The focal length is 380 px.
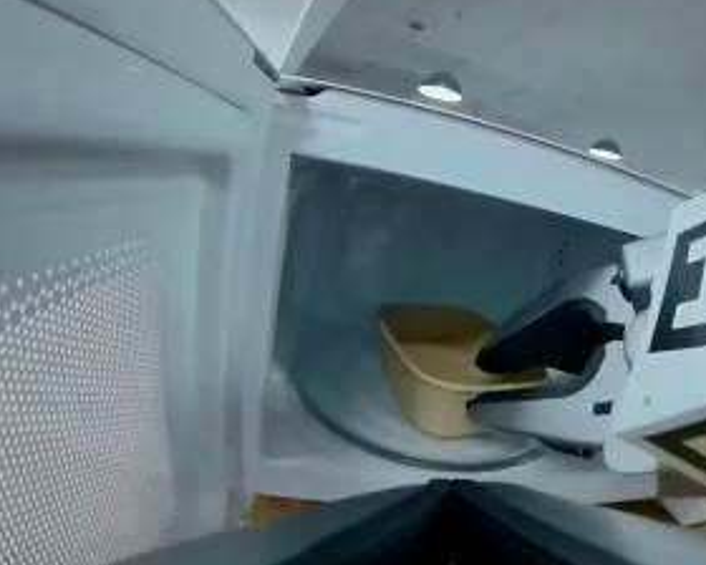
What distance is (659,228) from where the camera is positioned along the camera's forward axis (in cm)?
17.4

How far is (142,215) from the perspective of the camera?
0.318 ft

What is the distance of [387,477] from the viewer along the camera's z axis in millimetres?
226

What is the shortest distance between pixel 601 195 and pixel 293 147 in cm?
15.9

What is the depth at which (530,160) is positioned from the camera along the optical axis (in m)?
0.169

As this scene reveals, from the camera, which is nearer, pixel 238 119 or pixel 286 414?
pixel 238 119

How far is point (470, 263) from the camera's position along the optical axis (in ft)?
1.486

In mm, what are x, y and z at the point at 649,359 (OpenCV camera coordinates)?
(88, 24, 91)

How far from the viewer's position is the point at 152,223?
103 millimetres

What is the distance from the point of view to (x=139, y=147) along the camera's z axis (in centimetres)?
7.7

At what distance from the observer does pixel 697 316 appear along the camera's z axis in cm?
8.0

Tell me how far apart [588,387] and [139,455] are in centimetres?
17.6

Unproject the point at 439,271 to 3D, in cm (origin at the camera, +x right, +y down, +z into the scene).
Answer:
(10.6, -1.4, 46.0)

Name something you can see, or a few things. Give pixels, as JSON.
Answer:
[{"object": "glass turntable", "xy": [341, 422]}, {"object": "tan food container", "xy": [439, 361]}]

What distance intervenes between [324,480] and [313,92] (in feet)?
0.722

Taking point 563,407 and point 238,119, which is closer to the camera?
point 238,119

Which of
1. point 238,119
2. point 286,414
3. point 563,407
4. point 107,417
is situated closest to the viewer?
point 107,417

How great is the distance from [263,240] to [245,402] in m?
0.090
